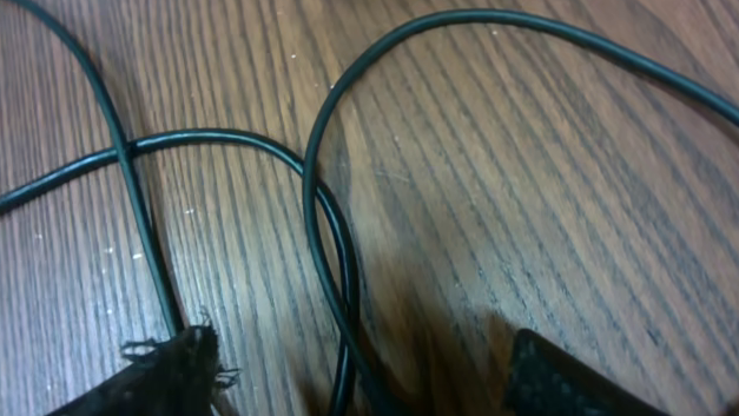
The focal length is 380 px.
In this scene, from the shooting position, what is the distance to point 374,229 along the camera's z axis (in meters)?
0.123

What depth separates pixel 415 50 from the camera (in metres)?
0.133

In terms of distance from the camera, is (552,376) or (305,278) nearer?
(552,376)

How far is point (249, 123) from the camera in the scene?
0.133 meters

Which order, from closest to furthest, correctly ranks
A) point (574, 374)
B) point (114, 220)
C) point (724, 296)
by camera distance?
point (574, 374) → point (724, 296) → point (114, 220)

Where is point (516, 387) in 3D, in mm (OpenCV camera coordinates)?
(36, 44, 93)

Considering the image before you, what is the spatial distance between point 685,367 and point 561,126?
78mm

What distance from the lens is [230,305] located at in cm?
12.2

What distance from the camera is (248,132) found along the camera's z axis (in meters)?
0.130

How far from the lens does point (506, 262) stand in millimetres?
117

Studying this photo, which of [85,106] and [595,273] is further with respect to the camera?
[85,106]

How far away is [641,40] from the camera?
12.6cm

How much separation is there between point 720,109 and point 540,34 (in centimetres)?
5.8

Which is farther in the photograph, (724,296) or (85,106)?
(85,106)

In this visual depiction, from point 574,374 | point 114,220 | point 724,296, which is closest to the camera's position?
point 574,374

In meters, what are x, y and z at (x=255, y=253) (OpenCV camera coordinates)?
(-0.037, 0.015, 0.125)

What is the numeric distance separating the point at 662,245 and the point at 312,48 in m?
0.130

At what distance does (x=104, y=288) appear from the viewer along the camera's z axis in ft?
0.416

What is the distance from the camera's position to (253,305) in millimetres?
121

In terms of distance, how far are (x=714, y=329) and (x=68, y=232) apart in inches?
8.12

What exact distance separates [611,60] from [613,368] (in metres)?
0.097

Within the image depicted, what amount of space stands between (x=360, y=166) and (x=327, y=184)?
0.041 feet

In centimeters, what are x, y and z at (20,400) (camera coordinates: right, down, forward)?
(-11.3, 6.2, 12.3)
